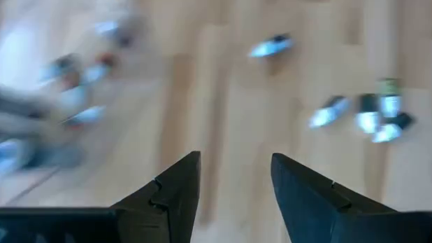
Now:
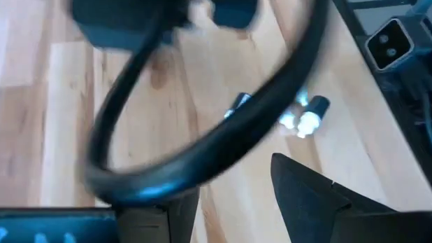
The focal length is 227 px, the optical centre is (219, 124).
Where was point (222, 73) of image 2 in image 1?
[329, 73]
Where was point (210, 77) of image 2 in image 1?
[319, 74]
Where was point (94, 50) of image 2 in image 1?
[234, 33]
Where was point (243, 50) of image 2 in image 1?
[354, 54]
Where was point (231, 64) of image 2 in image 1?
[339, 66]
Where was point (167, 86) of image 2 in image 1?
[283, 75]
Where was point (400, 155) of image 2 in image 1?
out of view
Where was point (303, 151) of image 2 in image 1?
[377, 153]
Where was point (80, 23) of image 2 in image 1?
moved
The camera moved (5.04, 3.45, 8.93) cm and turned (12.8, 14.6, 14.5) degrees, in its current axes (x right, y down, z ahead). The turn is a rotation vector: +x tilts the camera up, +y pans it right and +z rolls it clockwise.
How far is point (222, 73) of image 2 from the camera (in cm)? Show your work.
In image 1: (329, 73)
Lens distortion: small
With the camera's turn undone = (329, 73) rotated by (-12.8, -14.6, -14.5) degrees = (254, 110)
Shift in y = 110 - 73 = 37 px
Pixels from centre = 110 - 124 = -14 px
Depth = (focal length * move down - pixels from centre * move ahead) / shift = (227 * 3.45 - (-14) * 8.93) / 37 = (783.15 - (-125.02)) / 37 = 908.17 / 37 = 24.5 cm
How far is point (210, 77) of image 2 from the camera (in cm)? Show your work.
In image 1: (319, 74)
Lens distortion: small
With the camera's turn undone = (319, 74) rotated by (-12.8, -14.6, -14.5) degrees = (246, 113)
Shift in x = 246 - 210 = 36 px
Pixels from centre = 246 - 219 = 27 px
Depth = (focal length * move right - pixels from centre * move ahead) / shift = (227 * 5.04 - 27 * 8.93) / 36 = (1144.08 - 241.11) / 36 = 902.97 / 36 = 25.1 cm
